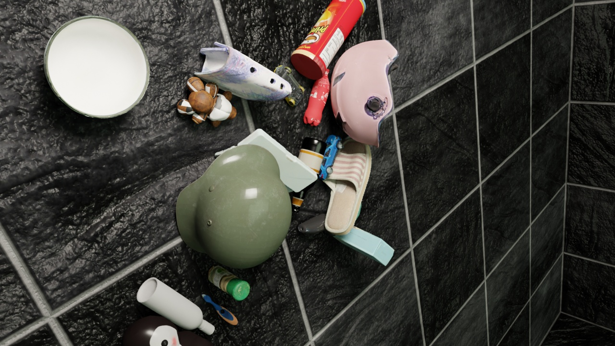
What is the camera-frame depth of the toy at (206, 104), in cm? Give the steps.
Edge pixels: (188, 95), (235, 116)
Real size across the line of sight ≈ 10.1 cm
Size in pixels = √((235 - 188)² + (116 - 95)²) = 51 px
Focal length ≈ 440 px
Depth = focal length · real size / size in pixels = 440 · 10.1 / 51 = 87.1 cm
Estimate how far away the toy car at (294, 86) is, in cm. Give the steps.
Edge pixels: (276, 67), (299, 101)
Real size across the line of sight ≈ 9.5 cm
Size in pixels = √((299 - 276)² + (101 - 67)²) = 41 px
Depth = focal length · real size / size in pixels = 440 · 9.5 / 41 = 102.0 cm
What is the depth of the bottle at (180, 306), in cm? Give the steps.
Edge pixels: (140, 286), (214, 331)
Real size across the line of sight ≈ 17.7 cm
Size in pixels = √((214 - 140)² + (331 - 286)²) = 87 px
Depth = focal length · real size / size in pixels = 440 · 17.7 / 87 = 89.5 cm
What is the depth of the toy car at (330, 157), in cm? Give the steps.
Edge pixels: (333, 134), (323, 180)
Real size across the line of sight ≈ 11.8 cm
Size in pixels = √((333 - 323)² + (180 - 134)²) = 47 px
Depth = focal length · real size / size in pixels = 440 · 11.8 / 47 = 110.5 cm
